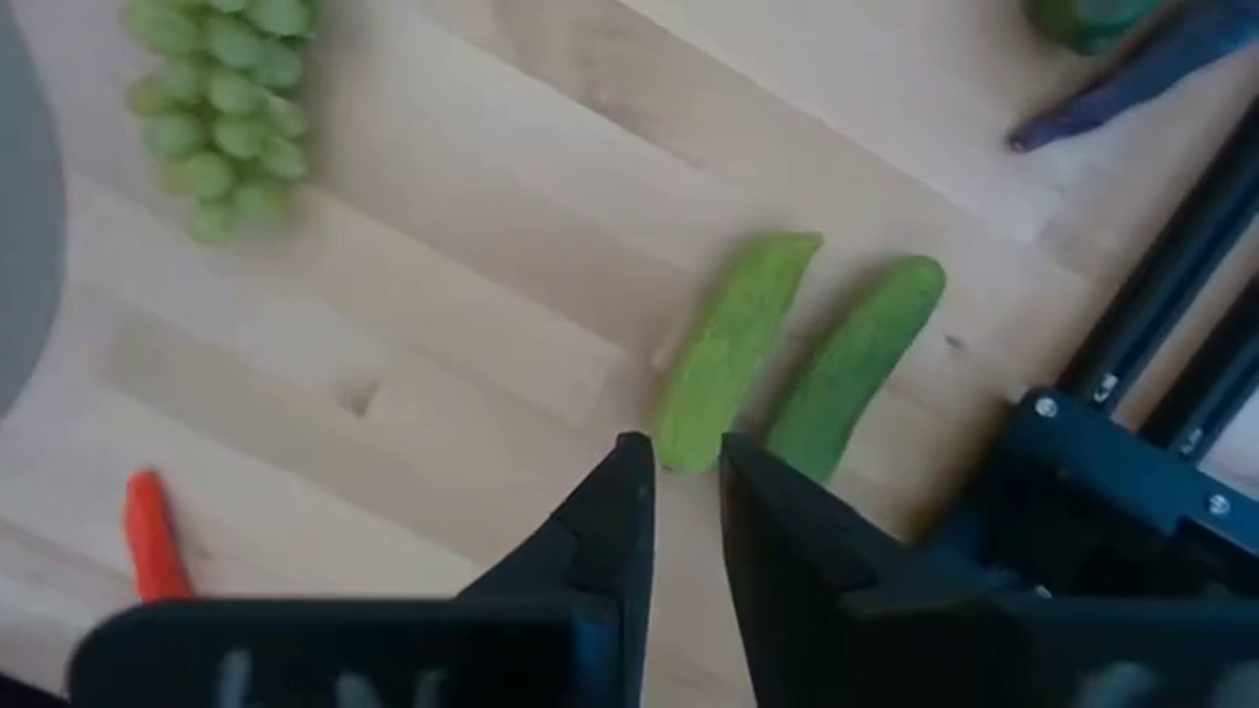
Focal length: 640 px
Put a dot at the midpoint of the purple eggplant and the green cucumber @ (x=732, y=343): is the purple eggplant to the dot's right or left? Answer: Right
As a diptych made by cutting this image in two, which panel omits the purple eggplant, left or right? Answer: Left
